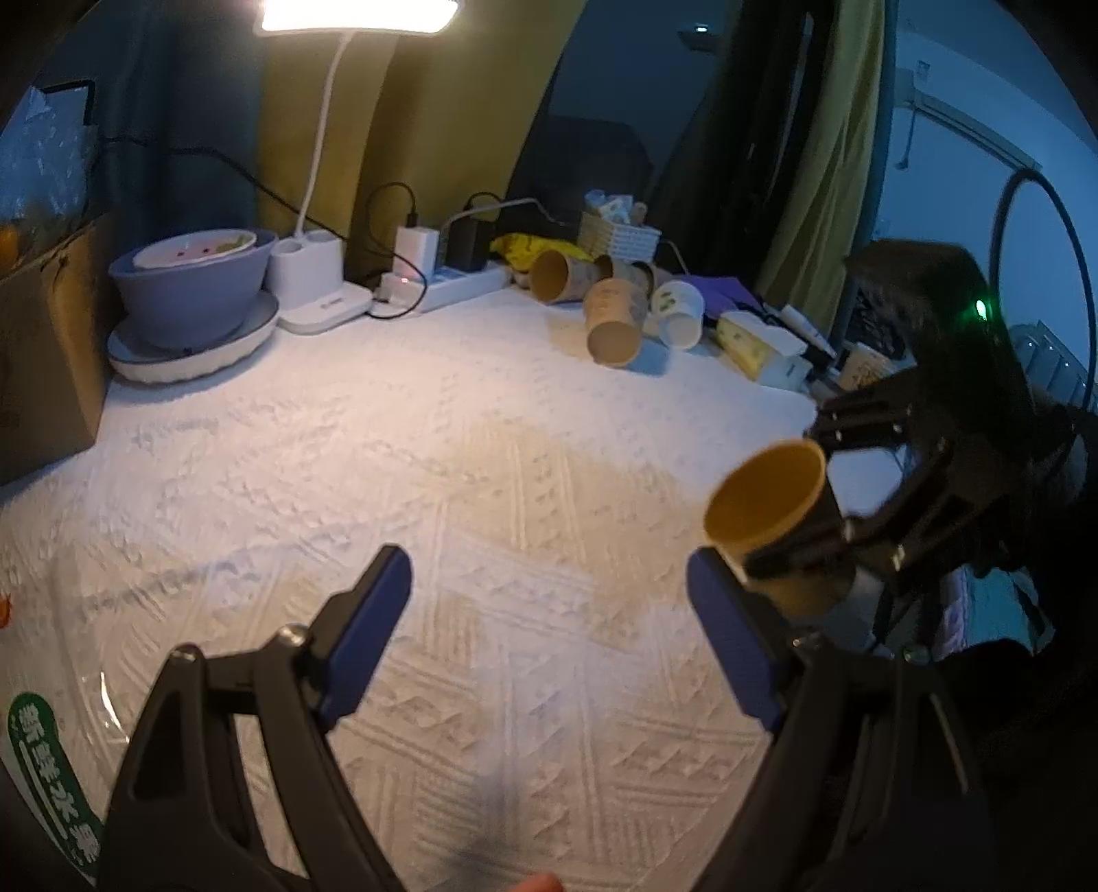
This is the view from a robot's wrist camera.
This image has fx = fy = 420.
the plain brown paper cup at (615, 308) how wide
a: 1.1 in b: 1.5 in c: 2.2 in
-> c
What's the depth of the power strip at (451, 286) in this frame?
a: 17.5 in b: 35.1 in
-> a
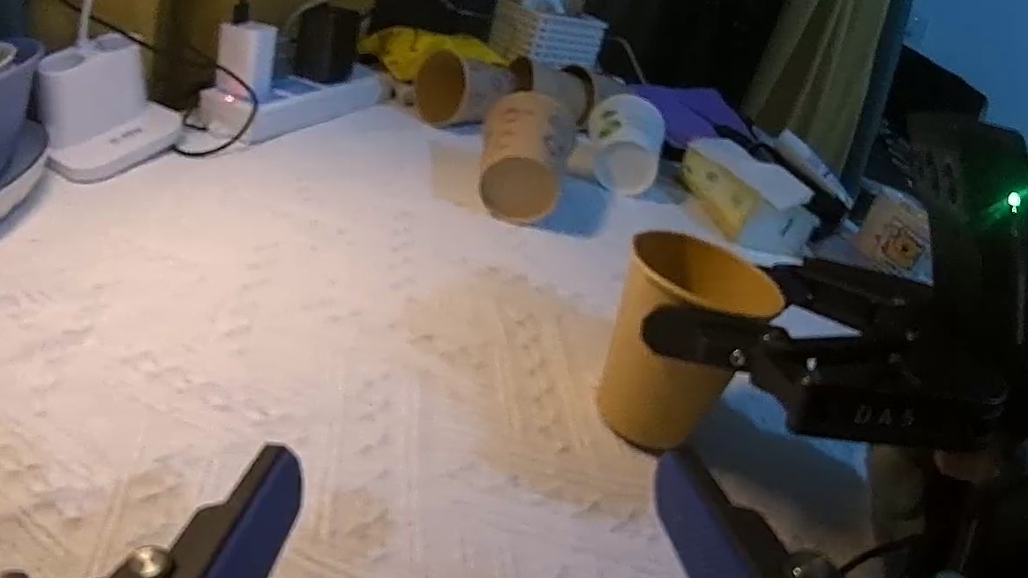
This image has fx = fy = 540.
What's the depth of the plain brown paper cup at (529, 132) in this frame?
a: 13.5 in b: 6.9 in
-> a
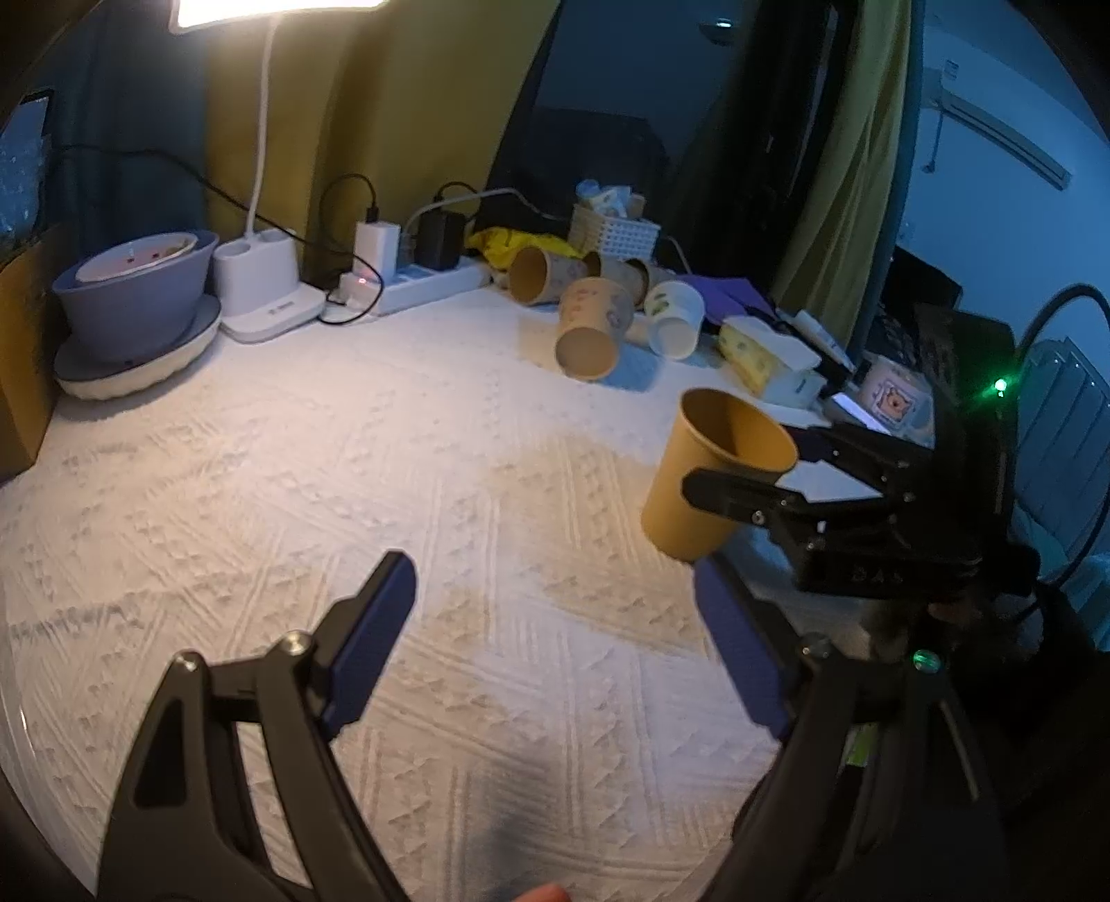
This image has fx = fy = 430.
What's the depth of the desk lamp at (263, 295) in this frame?
a: 12.1 in b: 26.1 in c: 2.6 in d: 5.6 in
-> a
